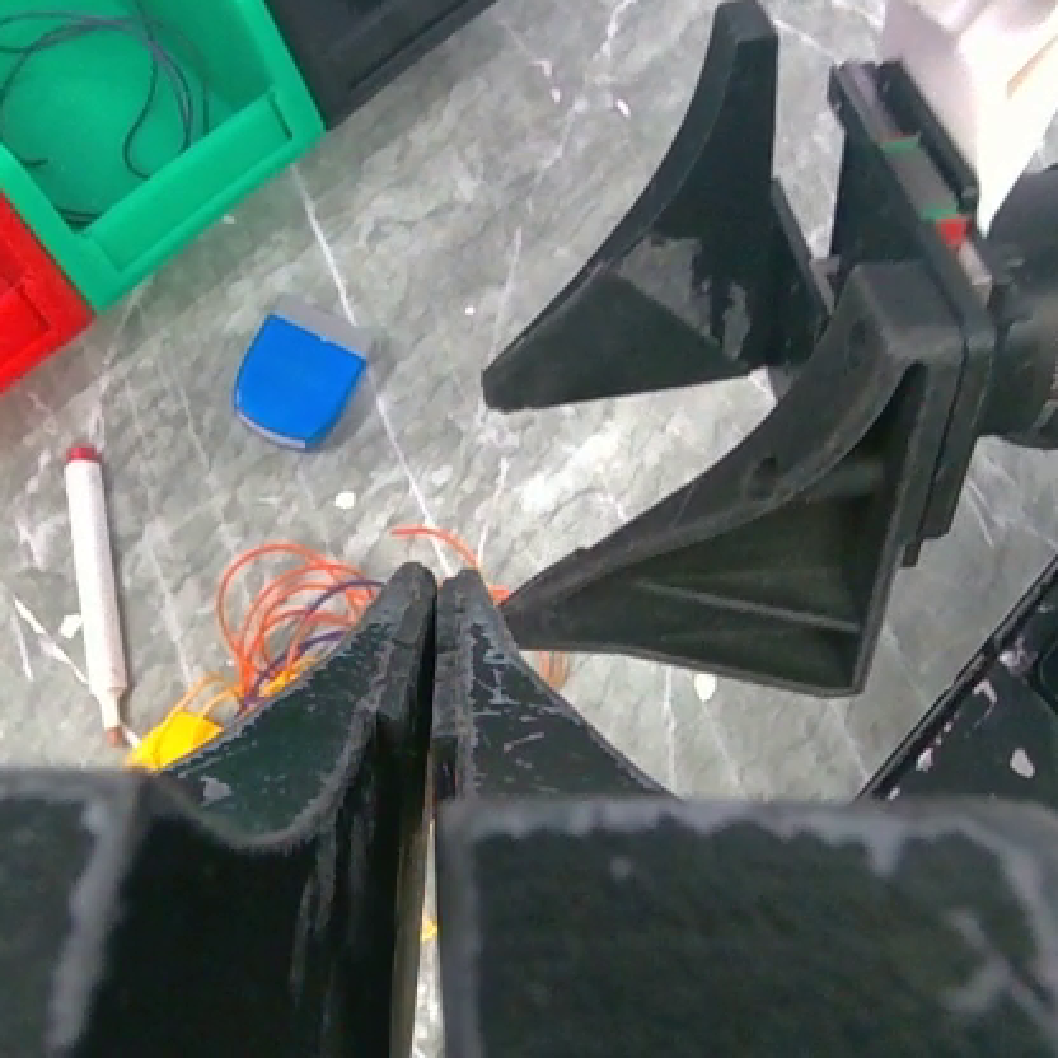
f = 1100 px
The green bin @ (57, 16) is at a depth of 47.4 centimeters.
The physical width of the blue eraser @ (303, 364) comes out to 4.4 centimeters.
